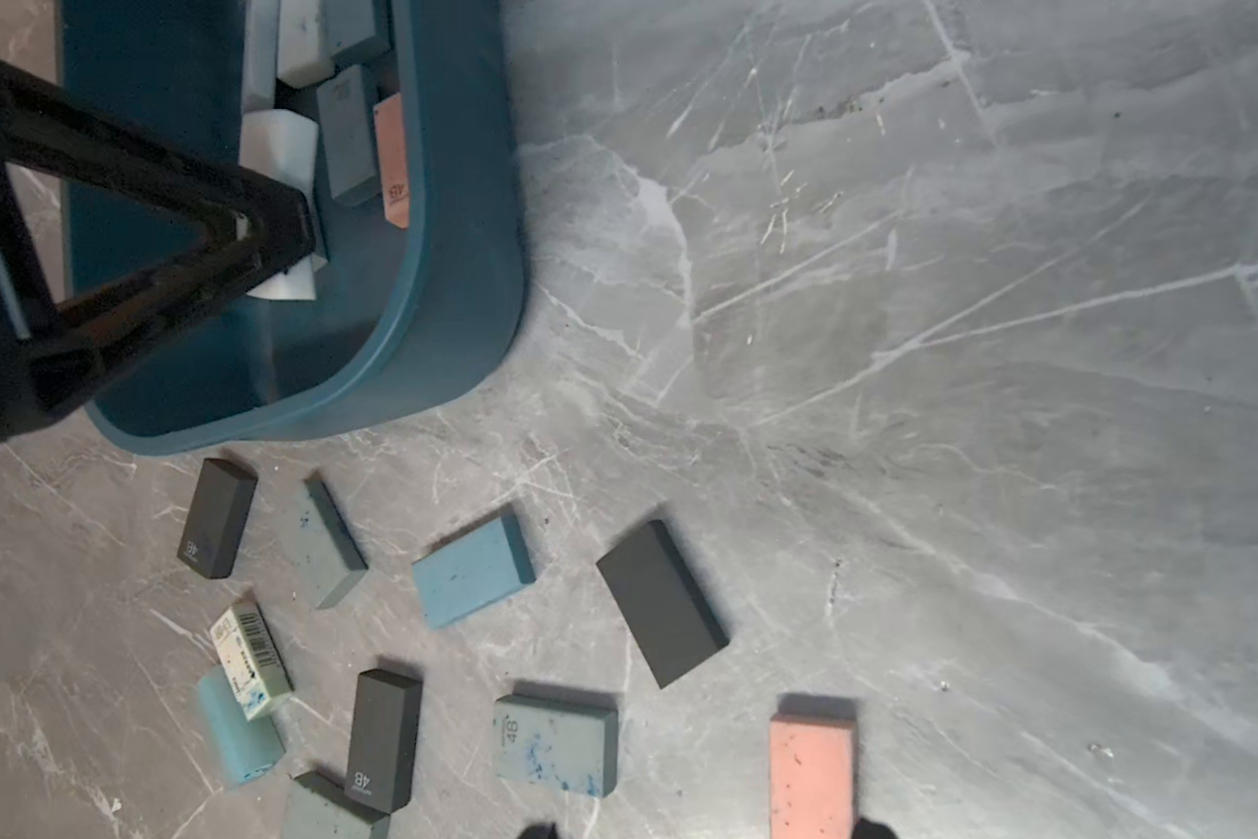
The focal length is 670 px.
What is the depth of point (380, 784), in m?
0.25
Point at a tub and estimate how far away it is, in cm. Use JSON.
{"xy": [458, 214], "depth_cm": 19.8}
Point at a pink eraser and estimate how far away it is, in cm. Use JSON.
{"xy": [814, 797], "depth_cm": 19.3}
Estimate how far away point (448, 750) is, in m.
0.25
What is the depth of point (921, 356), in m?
0.20
